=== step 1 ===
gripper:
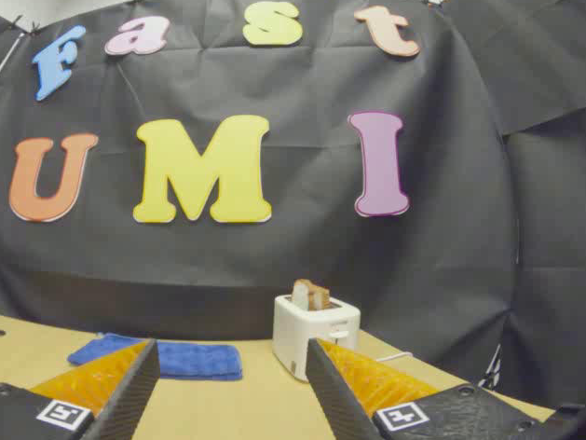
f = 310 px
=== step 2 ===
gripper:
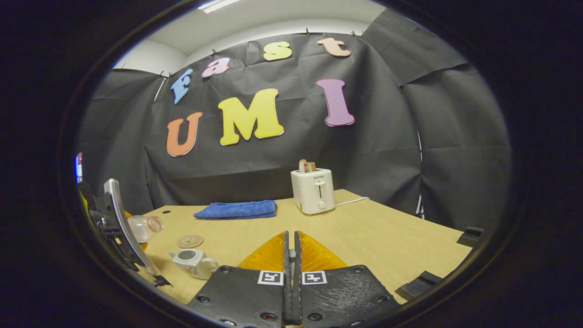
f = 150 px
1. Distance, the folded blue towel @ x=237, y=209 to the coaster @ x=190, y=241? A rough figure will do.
~11 in
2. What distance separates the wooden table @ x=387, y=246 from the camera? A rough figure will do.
~8 in
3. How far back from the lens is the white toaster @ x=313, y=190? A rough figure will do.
~19 in
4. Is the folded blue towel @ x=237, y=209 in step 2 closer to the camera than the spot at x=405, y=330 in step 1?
yes
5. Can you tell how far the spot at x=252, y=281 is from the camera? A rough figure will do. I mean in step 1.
~28 in
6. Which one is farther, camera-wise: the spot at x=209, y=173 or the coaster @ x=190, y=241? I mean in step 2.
the spot at x=209, y=173
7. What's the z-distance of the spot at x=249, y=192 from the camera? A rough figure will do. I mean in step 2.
~28 in
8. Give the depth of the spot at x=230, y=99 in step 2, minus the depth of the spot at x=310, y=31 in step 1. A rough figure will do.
-4 in
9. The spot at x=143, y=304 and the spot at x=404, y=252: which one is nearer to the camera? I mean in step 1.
the spot at x=143, y=304
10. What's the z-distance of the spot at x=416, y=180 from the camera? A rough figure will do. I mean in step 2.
~23 in
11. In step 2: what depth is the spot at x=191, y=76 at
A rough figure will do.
~29 in
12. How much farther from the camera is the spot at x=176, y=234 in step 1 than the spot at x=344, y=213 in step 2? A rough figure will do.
10 in
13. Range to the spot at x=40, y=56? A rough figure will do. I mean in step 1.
~28 in
